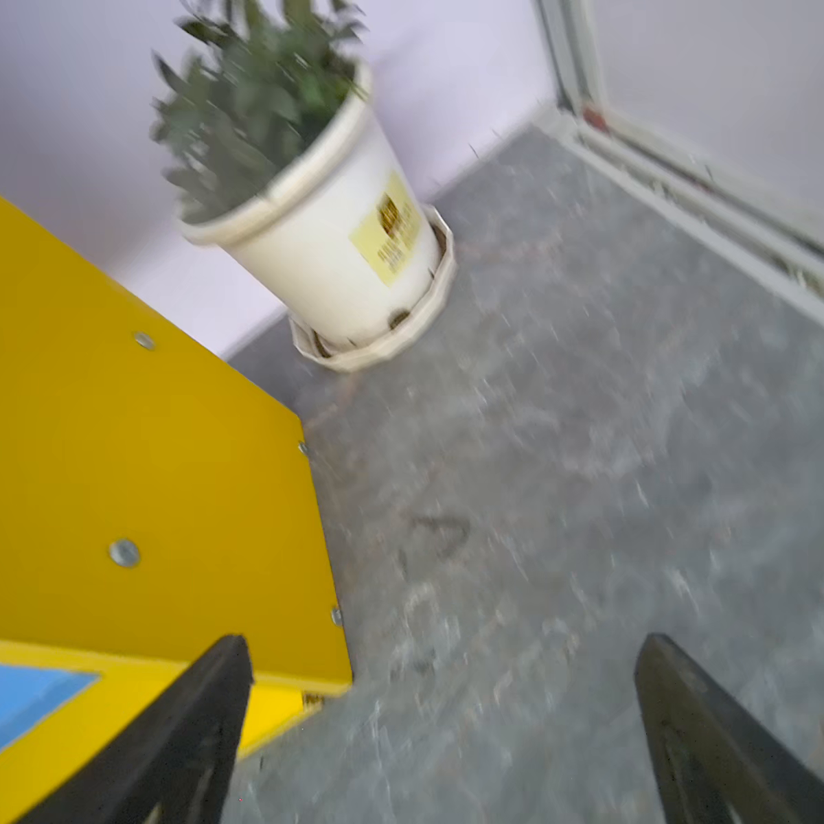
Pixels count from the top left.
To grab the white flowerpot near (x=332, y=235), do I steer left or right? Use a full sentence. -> The white flowerpot near (x=332, y=235) is positioned to the gripper's left.
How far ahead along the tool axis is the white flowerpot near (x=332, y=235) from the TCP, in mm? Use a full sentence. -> The fingertips would come level with the white flowerpot near (x=332, y=235) after a forward move of 258 mm.
